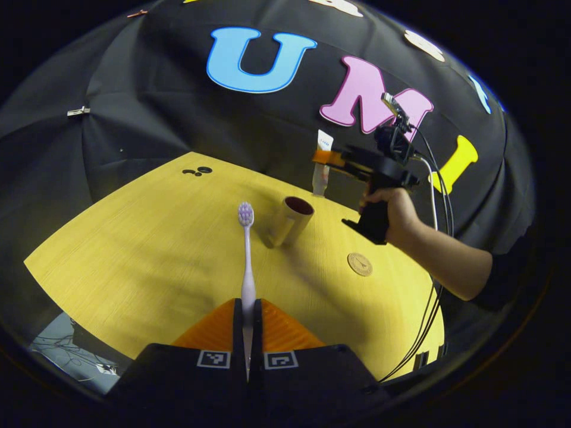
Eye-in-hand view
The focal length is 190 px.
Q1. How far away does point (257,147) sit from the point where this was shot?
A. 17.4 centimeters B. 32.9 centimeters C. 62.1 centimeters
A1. C

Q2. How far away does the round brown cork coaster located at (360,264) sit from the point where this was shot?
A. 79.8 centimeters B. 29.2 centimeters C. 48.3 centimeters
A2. C

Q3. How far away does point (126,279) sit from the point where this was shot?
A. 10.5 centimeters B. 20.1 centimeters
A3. B

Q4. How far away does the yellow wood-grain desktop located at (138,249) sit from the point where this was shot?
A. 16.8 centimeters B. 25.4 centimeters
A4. B

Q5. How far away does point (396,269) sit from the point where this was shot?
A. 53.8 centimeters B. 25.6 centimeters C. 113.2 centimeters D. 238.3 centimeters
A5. A

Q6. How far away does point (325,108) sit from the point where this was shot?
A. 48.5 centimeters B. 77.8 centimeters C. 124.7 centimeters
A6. A

